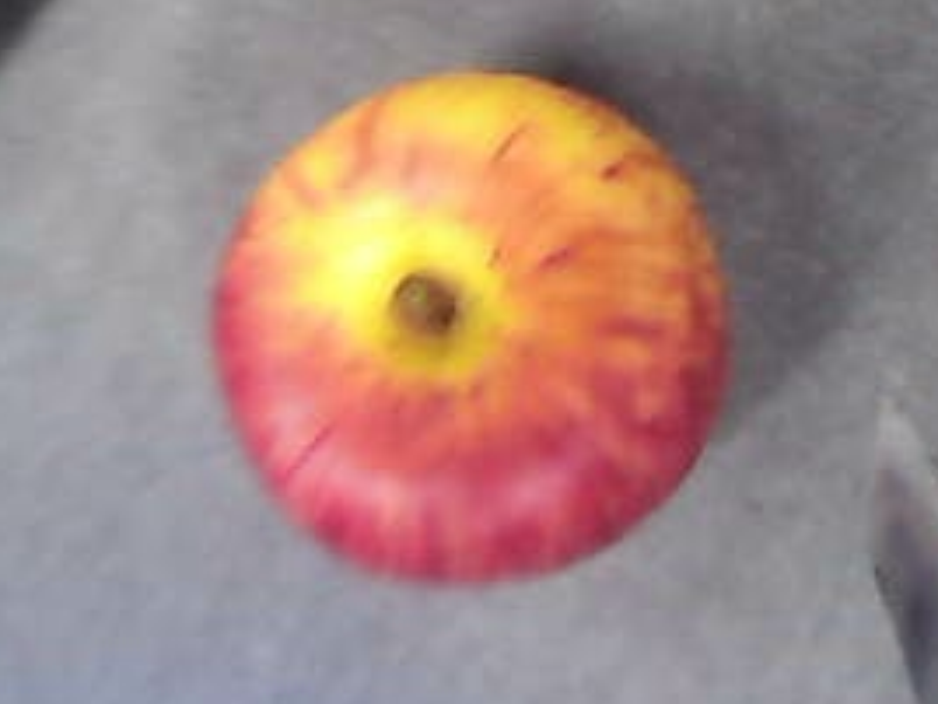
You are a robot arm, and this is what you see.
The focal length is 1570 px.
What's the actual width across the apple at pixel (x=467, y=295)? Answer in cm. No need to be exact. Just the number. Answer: 7
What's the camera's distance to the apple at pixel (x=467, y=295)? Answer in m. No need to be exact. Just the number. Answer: 0.21
